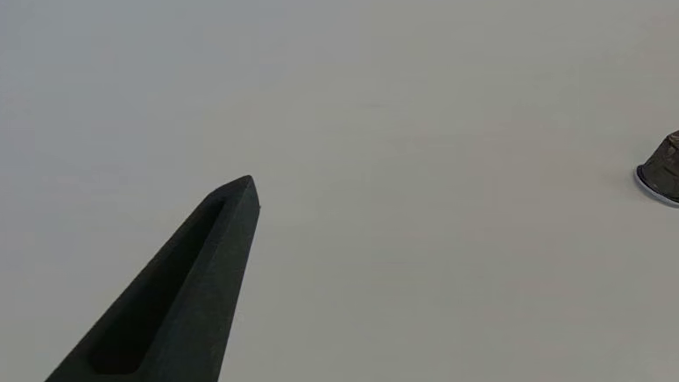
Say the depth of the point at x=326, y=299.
About 8.8 in.

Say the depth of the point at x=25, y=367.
About 8.2 in.

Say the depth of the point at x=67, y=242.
About 10.0 in.

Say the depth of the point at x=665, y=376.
About 7.3 in.

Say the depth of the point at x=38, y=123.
About 12.8 in.

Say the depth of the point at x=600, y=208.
About 10.1 in.

